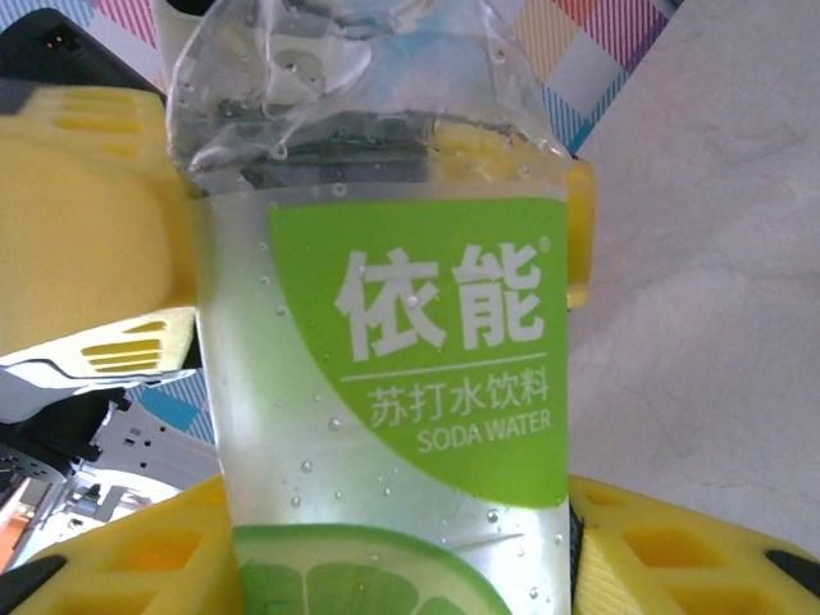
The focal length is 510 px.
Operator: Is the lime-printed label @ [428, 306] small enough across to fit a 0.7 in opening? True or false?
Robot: false
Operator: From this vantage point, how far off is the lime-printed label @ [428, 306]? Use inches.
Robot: 2.3 in
